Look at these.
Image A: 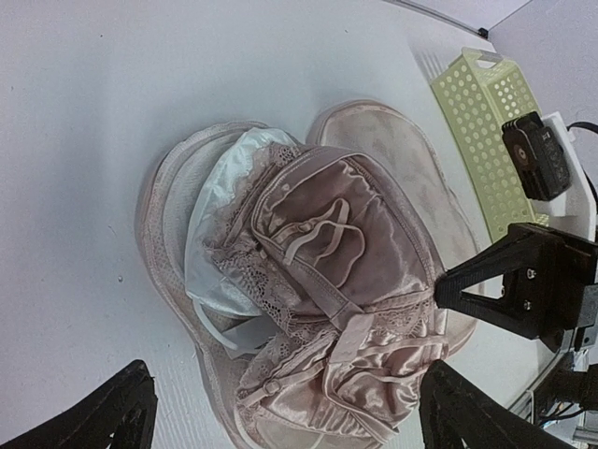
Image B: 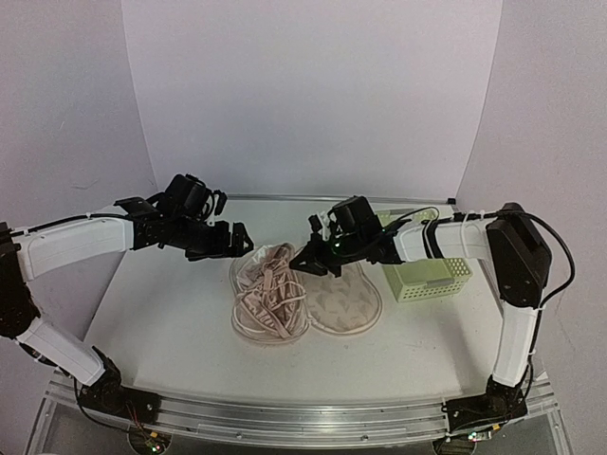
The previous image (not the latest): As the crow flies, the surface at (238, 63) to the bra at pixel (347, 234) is 22 cm.
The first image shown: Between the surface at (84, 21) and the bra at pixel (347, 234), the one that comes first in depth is the bra at pixel (347, 234).
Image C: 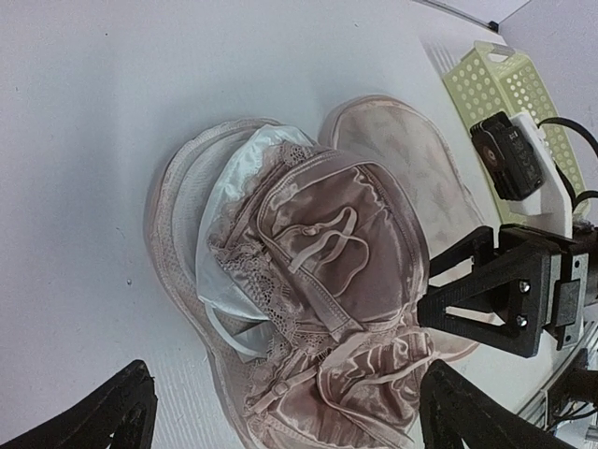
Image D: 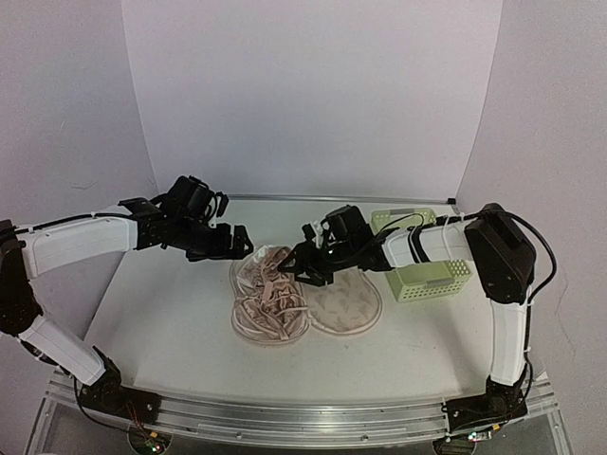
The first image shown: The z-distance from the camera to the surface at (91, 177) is 23 cm.
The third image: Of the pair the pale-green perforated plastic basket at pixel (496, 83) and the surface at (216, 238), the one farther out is the pale-green perforated plastic basket at pixel (496, 83).
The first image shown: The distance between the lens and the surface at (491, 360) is 36 cm.
